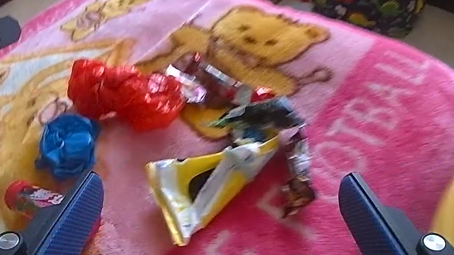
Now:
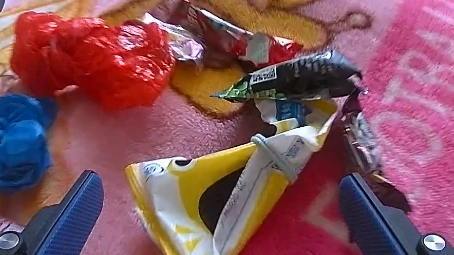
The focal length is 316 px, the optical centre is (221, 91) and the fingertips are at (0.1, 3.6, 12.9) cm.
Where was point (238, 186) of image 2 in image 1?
[211, 177]
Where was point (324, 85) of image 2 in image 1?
[272, 119]
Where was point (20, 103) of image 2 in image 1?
[76, 121]
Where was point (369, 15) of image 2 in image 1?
[330, 71]
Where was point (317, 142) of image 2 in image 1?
[264, 154]
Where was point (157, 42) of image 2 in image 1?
[173, 88]
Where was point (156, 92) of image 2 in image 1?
[170, 120]
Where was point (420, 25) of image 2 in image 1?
[369, 78]
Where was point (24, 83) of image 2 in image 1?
[78, 108]
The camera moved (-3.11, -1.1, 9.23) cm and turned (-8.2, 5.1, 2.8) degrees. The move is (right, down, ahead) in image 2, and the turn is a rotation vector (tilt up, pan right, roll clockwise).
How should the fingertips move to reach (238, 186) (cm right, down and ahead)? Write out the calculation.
Match in image 1: (211, 177)
Lens distortion: small
With the camera's turn undone = (211, 177) rotated by (8.2, -5.1, -2.8) degrees = (186, 131)
Disparity in y = 131 − 186 = -55 px
Pixels from centre = 131 − 91 = 40 px
Depth = (focal length × move down − pixels from centre × move ahead) ÷ disparity = (316 × (-1.1) − 40 × 9.23) ÷ (-55) = (-347.6 − 369.2) ÷ (-55) = -716.8 ÷ (-55) = 13.0 cm
Right of the camera ≈ 0.7 cm
Down from the camera ≈ 4.1 cm
Offset = (right, down, depth) − fingertips = (0.7, 4.1, 13.0) − (0.1, 3.6, 12.9) = (0.6, 0.5, 0.1) cm
Is that point where the fingertips would close? yes
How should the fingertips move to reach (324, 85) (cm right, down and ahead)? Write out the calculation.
Match in image 1: (272, 119)
Lens distortion: small
With the camera's turn undone = (272, 119) rotated by (8.2, -5.1, -2.8) degrees = (244, 72)
Disparity in x = 244 − 324 = -80 px
Pixels from centre = 244 − 221 = 23 px
Depth = (focal length × move right − pixels from centre × move ahead) ÷ disparity = (316 × (-3.11) − 23 × 9.23) ÷ (-80) = (-982.76 − 212.29) ÷ (-80) = -1195.05 ÷ (-80) = 14.9 cm
Right of the camera ≈ 5.1 cm
Down from the camera ≈ -0.3 cm
Offset = (right, down, depth) − fingertips = (5.1, -0.3, 14.9) − (0.1, 3.6, 12.9) = (5.0, -3.9, 2.0) cm
Is that point where the fingertips would close? no
